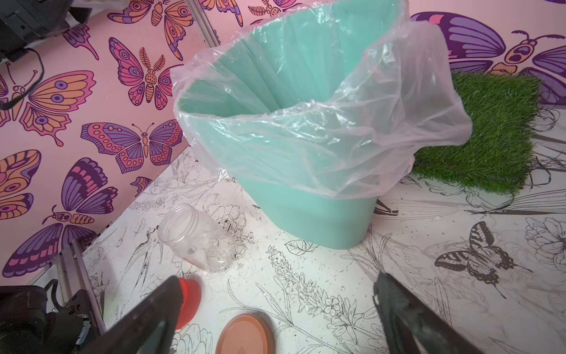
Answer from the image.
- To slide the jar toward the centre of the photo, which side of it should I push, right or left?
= left
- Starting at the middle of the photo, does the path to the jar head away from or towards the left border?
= towards
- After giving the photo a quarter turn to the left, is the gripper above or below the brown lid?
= above
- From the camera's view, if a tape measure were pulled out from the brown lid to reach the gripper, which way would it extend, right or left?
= right
